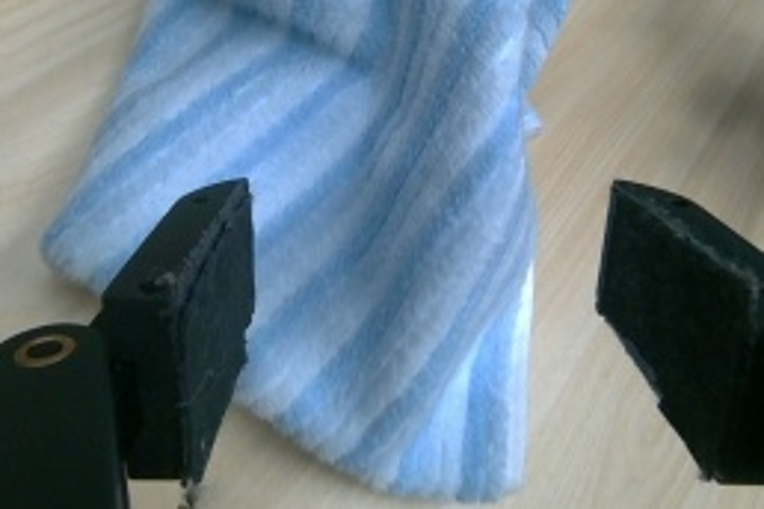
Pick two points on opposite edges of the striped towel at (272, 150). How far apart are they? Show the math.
True size ≈ 11.2 cm
Opposite edges: (102, 132), (529, 178)
Size in pixels = √((529 - 102)² + (178 - 132)²) = 429 px
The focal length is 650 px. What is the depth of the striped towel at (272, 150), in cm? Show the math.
Depth = focal length × true size / size in pixels = 650 × 11.2 / 429 = 17.0 cm
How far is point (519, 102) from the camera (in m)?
0.146
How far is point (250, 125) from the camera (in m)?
0.176
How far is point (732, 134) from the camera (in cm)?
31.3
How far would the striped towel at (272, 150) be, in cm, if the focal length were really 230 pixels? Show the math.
Depth = focal length × true size / size in pixels = 230 × 11.2 / 429 = 6.0 cm
